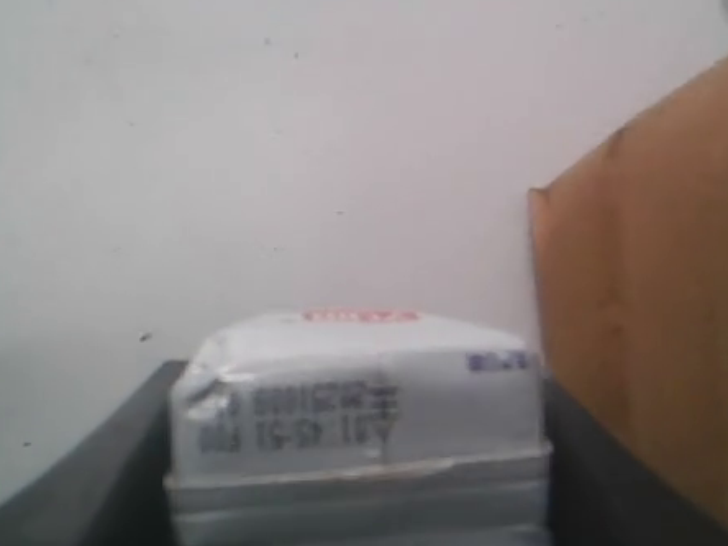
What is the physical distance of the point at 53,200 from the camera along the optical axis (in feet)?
1.166

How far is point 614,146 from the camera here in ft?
0.972

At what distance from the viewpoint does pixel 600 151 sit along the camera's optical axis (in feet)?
1.020

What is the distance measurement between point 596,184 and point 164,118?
0.638 feet

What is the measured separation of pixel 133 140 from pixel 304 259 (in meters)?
0.096

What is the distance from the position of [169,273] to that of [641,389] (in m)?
0.197

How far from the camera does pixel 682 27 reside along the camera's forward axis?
1.314 ft

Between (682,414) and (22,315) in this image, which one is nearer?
(682,414)

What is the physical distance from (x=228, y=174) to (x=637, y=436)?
0.204 m

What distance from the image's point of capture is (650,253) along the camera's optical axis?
0.256 m

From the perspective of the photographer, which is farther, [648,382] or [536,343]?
[536,343]

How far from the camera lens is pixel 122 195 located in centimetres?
35.8

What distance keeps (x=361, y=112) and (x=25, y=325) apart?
0.174 meters

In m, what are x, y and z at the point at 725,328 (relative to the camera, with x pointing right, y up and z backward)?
(0.096, -0.015, -0.215)

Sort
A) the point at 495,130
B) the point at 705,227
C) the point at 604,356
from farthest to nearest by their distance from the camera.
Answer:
the point at 495,130 > the point at 604,356 > the point at 705,227

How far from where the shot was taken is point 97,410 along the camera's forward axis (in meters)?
0.333

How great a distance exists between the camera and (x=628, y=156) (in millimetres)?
277

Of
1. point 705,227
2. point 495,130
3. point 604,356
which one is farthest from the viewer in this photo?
point 495,130

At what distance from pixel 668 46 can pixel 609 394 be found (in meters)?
0.200

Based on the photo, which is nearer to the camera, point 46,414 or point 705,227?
point 705,227

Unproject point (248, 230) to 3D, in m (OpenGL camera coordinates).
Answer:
(-0.051, 0.019, -0.357)

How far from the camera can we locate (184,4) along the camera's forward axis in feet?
1.267

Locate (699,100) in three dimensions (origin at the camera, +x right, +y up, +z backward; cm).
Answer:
(9.9, 5.1, -23.7)
